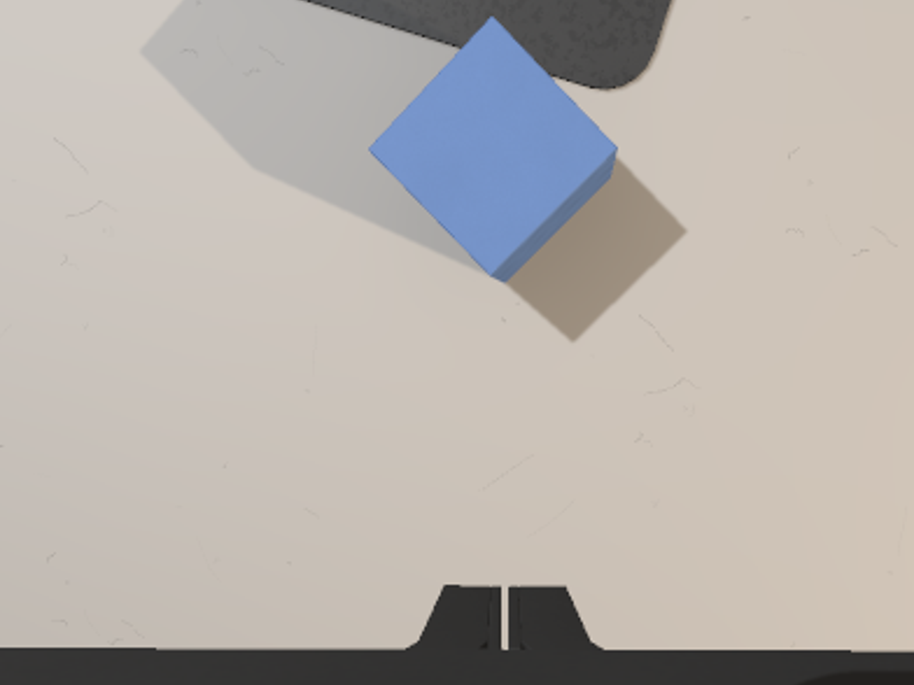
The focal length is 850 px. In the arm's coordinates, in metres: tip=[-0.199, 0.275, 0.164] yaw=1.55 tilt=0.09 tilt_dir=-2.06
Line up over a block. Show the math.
Block: pixel (497, 152)
Where the gripper would land: (539, 474)
Error right in the picture ~ -0.009 m
Error up in the picture ~ 0.093 m
Picture right, in the arm's axes = (cos(yaw), sin(yaw)) = (cos(1.55), sin(1.55)) = (0.021, 1.000)
Picture up, in the arm's axes = (-sin(yaw), cos(yaw)) = (-1.000, 0.021)
Move = error right * picture right + error up * picture up = -0.009 * (0.021, 1.000) + 0.093 * (-1.000, 0.021) = (-0.093, -0.007) m
Goal = tip + move = (-0.199, 0.275) + (-0.093, -0.007) = (-0.292, 0.268) m
Length of the move = sqrt((-0.093)**2 + (-0.007)**2) = 0.093 m
Lined up before moving (within 0.02 m)? 0.093 >= 0.02, so no
